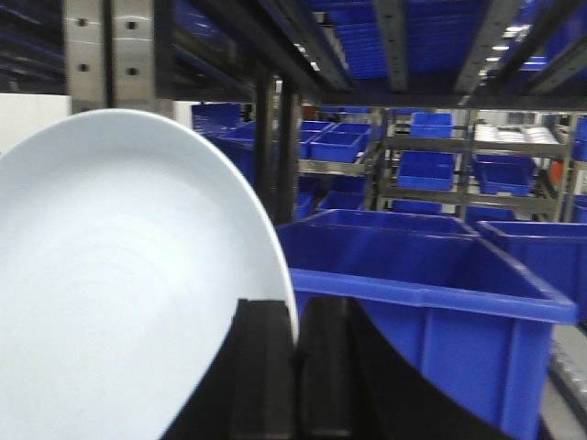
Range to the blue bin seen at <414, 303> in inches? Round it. 15 in
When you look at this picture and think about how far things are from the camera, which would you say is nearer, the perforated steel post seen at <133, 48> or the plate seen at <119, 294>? the plate
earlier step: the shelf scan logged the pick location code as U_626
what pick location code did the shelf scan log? the shelf scan logged pick location code U_626.
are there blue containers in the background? yes, there are
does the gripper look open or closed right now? closed or nearly closed
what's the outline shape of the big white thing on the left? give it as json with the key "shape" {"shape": "round"}
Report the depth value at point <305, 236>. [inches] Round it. 36 in
